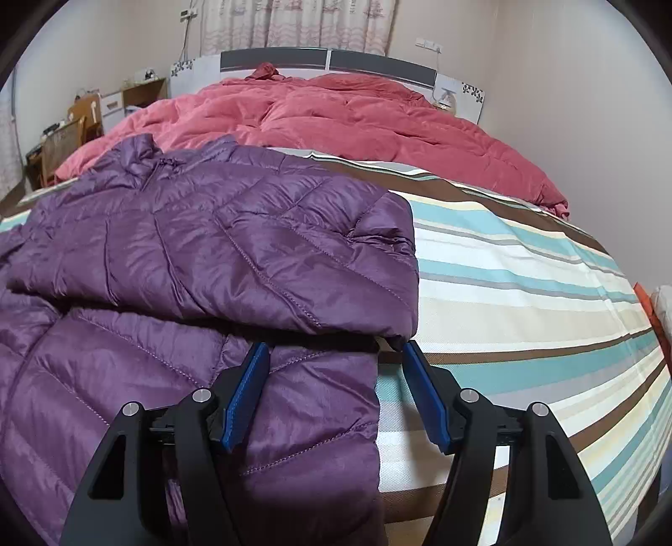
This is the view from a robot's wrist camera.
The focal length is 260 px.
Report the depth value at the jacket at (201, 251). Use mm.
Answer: 139 millimeters.
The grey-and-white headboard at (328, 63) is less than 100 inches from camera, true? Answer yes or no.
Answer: Yes.
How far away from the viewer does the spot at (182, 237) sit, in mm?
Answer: 147 millimeters.
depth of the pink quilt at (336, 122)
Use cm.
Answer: 53.3 centimeters.
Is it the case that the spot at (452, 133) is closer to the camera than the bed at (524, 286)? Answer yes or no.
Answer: No.
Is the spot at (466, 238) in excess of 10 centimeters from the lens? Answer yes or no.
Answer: Yes.
